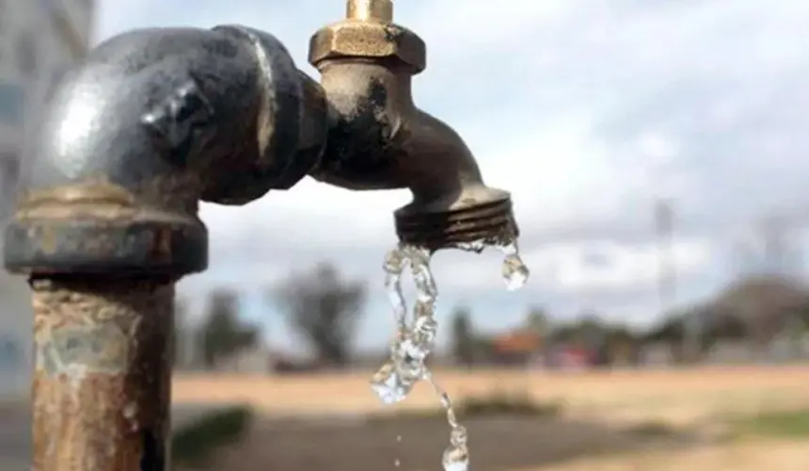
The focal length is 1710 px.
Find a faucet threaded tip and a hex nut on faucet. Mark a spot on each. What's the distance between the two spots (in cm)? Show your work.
Faucet threaded tip: at (459, 226), depth ≈ 38.2 cm
Hex nut on faucet: at (368, 42), depth ≈ 37.3 cm
Offset in the image plane ≈ 4.5 cm
Depth offset = 38.2 − 37.3 = 0.9 cm
Distance = √(offset in the image plane² + depth offset²) = √(4.5² + 0.9²) = 4.6 cm
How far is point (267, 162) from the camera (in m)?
0.339
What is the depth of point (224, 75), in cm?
33.1
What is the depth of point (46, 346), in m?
0.318
